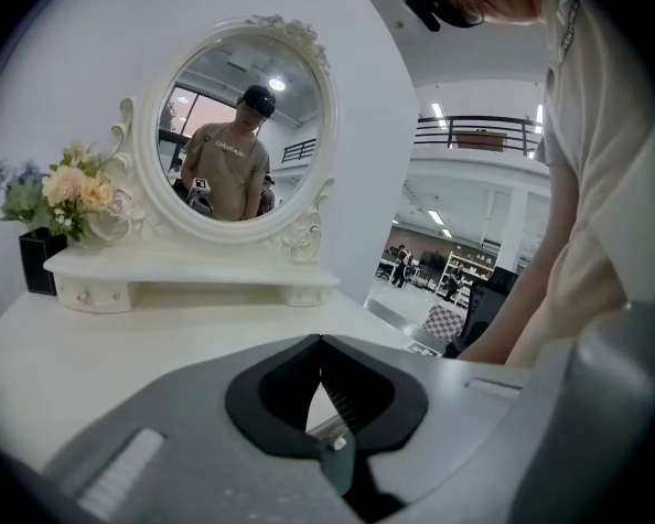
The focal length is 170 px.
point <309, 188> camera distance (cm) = 51.7
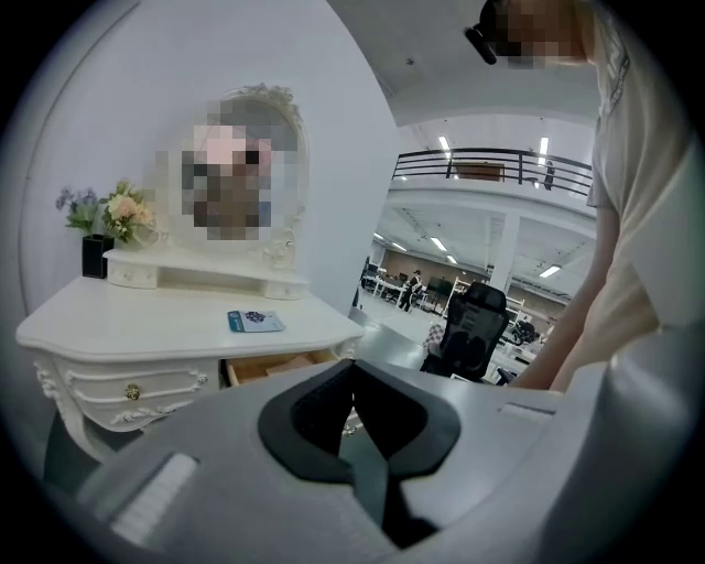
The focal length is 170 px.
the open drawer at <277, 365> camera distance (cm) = 42.3
